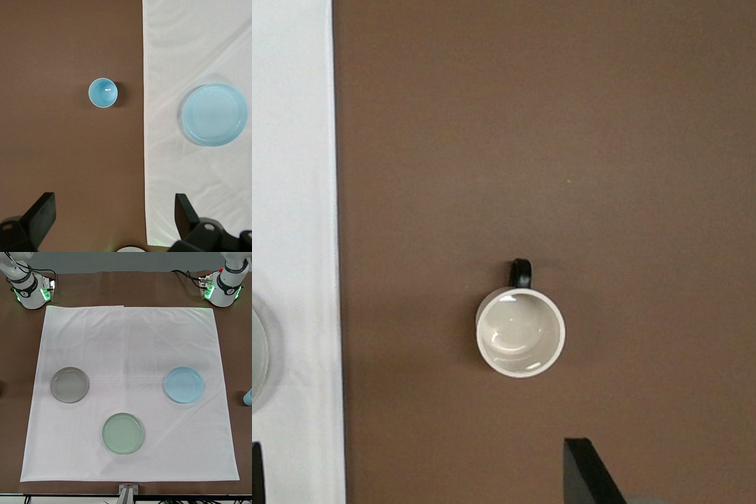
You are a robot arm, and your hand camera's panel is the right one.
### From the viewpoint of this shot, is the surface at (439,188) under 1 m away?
Yes.

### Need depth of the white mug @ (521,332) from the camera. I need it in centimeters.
Estimated at 62.8 cm.

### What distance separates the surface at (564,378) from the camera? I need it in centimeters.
It's about 64.0 cm away.

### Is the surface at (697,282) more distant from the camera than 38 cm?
Yes.

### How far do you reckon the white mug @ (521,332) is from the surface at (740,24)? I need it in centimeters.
Roughly 45.6 cm.

